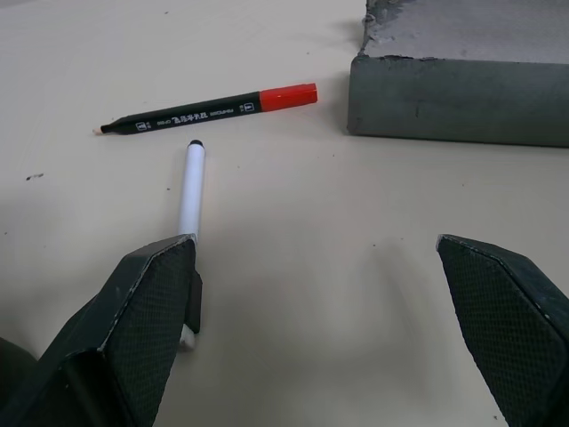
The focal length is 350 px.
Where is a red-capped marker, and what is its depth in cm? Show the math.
Pixel: (271, 100)
Opposite edges: (93, 131), (316, 91)
Apparent size = sqrt((316 - 93)^2 + (131 - 91)^2) = 227 px
True size ≈ 13.1 cm
Depth = focal length * true size / apparent size = 350 * 13.1 / 227 = 20.2 cm
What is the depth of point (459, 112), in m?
0.15
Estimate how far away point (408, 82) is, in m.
0.15
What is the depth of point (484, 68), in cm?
14.0
